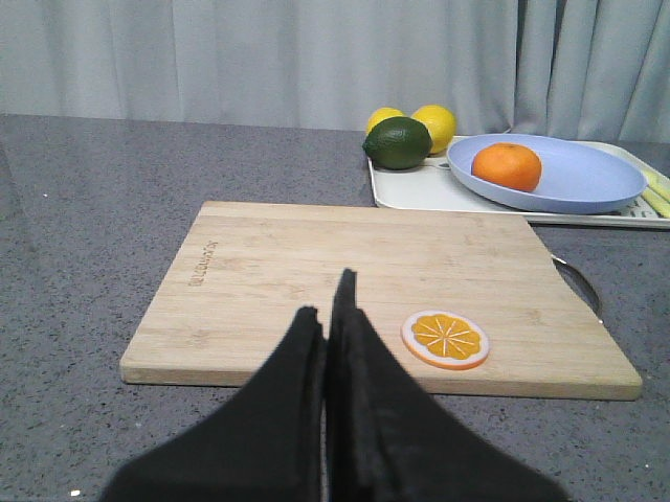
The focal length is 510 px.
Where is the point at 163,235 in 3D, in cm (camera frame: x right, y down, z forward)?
(-16.6, 0.8, 49.6)

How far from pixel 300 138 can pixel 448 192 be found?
0.885 ft

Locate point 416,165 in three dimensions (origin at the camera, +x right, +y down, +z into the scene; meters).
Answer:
(0.105, -0.082, 0.674)

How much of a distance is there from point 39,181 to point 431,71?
55.3 centimetres

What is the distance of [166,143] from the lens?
73.2 cm

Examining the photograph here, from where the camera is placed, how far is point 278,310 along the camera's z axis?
373 millimetres

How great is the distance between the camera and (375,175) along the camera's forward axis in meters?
0.658

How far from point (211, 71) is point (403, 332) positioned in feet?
1.899

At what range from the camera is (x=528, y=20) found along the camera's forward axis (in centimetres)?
74.5

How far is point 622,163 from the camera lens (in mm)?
641

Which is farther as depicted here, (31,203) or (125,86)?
(125,86)

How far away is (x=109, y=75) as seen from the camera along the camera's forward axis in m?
0.785

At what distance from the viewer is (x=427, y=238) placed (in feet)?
1.574

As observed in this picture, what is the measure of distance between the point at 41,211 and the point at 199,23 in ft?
1.213

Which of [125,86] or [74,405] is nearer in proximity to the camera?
[74,405]

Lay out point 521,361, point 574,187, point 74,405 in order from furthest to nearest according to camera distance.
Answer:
point 574,187 > point 521,361 > point 74,405

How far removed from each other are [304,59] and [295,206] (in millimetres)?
341

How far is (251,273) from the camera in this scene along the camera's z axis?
41.4 centimetres

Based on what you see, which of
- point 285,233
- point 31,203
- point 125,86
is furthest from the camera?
point 125,86

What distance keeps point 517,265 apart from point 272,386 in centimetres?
40.0

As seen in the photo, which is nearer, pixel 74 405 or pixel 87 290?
pixel 74 405

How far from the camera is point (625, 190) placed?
1.975ft

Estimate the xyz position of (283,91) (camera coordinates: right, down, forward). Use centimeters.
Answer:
(-8.2, -21.2, 80.1)
